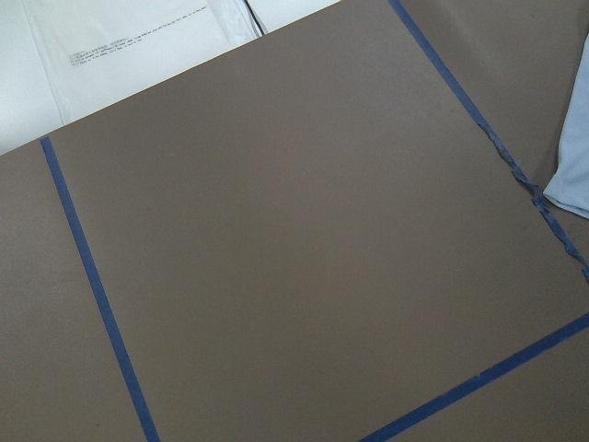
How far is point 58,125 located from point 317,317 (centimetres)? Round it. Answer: around 44 centimetres
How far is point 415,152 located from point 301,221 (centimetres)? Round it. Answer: around 13 centimetres
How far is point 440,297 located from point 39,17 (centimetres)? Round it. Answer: around 67 centimetres
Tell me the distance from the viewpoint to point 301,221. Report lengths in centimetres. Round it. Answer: around 41 centimetres
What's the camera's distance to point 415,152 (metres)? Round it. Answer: around 0.42 metres
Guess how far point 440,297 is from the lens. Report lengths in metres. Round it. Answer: around 0.38 metres
